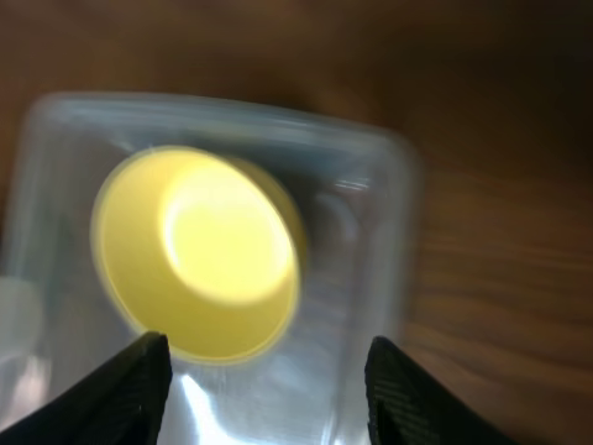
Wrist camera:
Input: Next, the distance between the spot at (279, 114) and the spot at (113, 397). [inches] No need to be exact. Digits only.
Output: 9
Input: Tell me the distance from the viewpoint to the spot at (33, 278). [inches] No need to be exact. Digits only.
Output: 11
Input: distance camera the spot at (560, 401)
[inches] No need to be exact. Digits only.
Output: 10
